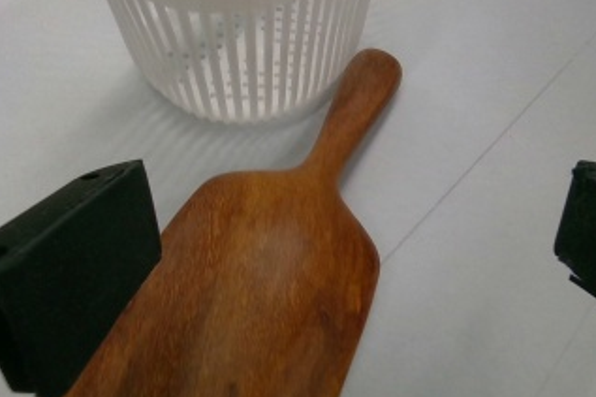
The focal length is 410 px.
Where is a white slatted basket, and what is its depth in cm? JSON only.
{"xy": [237, 51], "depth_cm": 15.3}
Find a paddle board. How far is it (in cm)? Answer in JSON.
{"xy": [260, 298], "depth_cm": 13.8}
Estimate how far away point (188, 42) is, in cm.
14.9
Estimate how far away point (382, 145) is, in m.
0.22
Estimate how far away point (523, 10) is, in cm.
28.0
